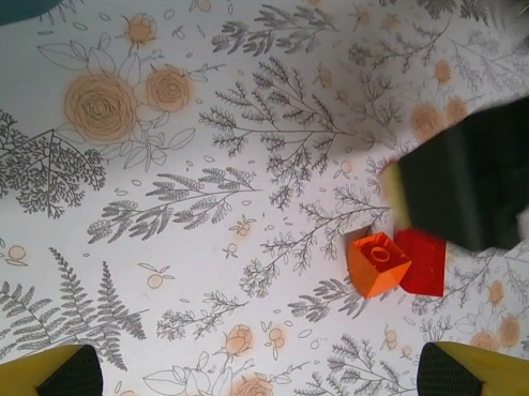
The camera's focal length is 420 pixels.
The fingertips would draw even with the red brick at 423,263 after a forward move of 18.8 cm.
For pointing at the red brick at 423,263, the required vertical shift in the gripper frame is down.
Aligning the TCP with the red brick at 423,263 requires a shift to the right.
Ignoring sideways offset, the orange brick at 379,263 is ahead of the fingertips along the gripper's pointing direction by 17.4 cm.
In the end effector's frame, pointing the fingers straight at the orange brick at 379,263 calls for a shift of 8.6 cm right and 8.7 cm down.
